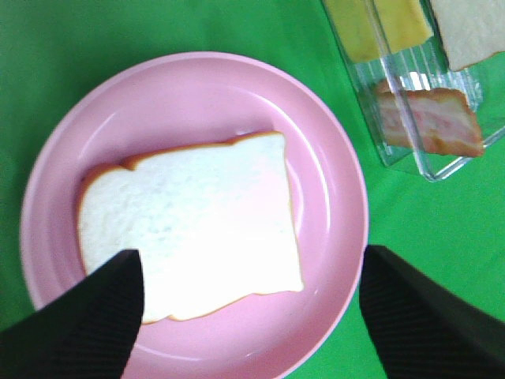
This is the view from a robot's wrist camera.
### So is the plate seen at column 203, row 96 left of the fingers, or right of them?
Left.

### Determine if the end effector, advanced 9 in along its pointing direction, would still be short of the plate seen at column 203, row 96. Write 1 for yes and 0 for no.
0

